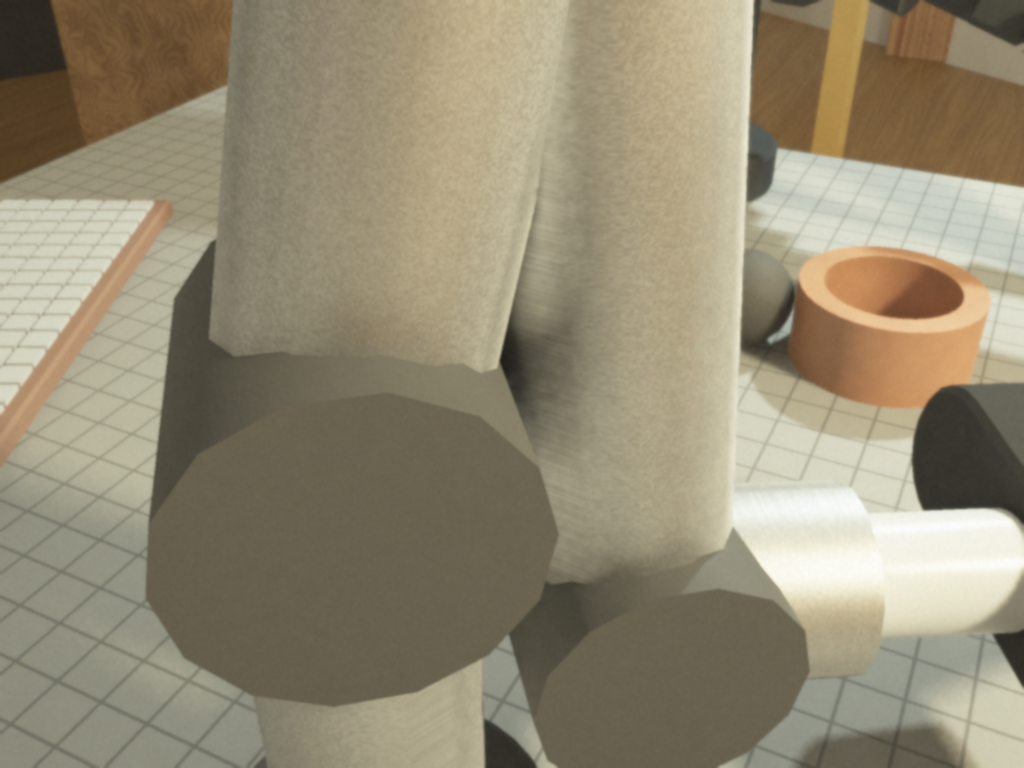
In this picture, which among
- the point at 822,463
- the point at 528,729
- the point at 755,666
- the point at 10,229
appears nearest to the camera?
the point at 755,666

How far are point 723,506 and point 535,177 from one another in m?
0.120

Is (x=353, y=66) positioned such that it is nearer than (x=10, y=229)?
Yes

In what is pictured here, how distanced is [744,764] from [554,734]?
0.125m

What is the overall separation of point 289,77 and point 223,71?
1663 millimetres

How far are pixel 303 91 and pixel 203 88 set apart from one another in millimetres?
1707

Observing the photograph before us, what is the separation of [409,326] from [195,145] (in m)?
0.789

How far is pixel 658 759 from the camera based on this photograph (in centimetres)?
31.2

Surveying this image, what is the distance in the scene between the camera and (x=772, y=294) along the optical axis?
600 millimetres

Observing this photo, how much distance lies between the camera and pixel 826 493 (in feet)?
1.079

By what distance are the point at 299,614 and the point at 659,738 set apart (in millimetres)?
139

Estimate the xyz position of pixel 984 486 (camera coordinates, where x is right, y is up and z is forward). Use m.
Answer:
(0.162, -0.035, 0.363)

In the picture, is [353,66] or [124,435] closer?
[353,66]

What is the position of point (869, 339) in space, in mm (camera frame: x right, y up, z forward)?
(190, 24, 562)

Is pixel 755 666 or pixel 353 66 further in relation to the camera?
pixel 755 666

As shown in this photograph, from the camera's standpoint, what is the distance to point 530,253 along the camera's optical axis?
0.733 feet

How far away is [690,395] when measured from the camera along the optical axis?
0.247m

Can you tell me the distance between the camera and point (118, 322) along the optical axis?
66.2cm

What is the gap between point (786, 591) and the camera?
308 mm

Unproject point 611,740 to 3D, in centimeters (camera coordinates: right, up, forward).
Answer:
(2.9, -10.2, 30.3)

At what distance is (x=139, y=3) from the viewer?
172.6 cm

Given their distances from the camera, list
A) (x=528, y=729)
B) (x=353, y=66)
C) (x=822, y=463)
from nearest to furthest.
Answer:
(x=353, y=66) < (x=528, y=729) < (x=822, y=463)

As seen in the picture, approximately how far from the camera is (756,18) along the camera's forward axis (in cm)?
76.6
